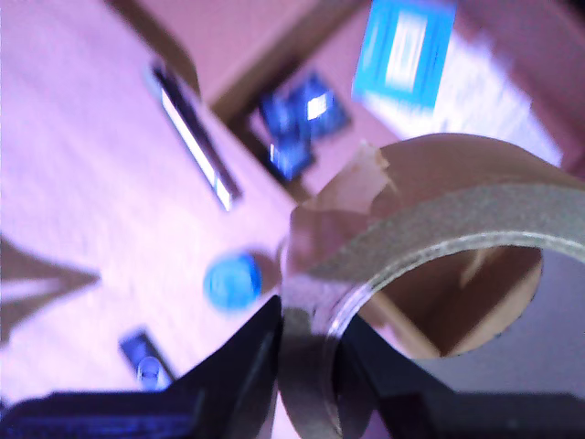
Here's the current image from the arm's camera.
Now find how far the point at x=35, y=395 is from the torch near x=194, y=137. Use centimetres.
Straight-line distance, the torch near x=194, y=137 to the point at x=35, y=395: 21.4cm.
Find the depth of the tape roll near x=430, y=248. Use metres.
In camera coordinates, the tape roll near x=430, y=248 has a depth of 0.093m.
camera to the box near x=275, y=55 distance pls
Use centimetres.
The range from the camera to the box near x=275, y=55 is 26.7cm.
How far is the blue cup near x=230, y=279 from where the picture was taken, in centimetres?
Measured from the camera, the blue cup near x=230, y=279 is 26.3cm away.
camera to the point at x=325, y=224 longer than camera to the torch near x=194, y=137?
No
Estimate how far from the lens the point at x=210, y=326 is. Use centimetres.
The point at x=210, y=326 sits 30.2cm from the camera.
